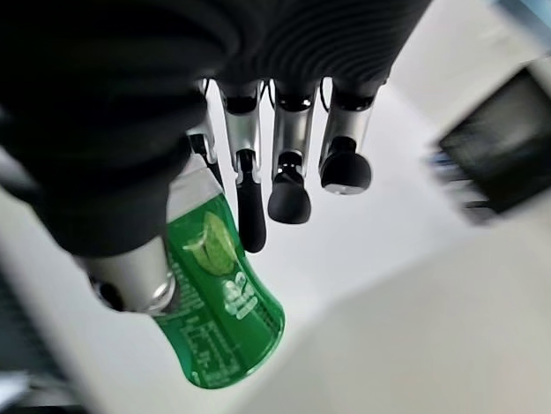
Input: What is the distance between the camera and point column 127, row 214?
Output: 6.2 centimetres
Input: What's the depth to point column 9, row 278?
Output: 43.7 centimetres
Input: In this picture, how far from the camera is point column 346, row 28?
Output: 7.0 centimetres
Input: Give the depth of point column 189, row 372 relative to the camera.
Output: 11.4 centimetres
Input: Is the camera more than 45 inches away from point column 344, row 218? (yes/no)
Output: No
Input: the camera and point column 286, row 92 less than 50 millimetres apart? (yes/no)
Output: No
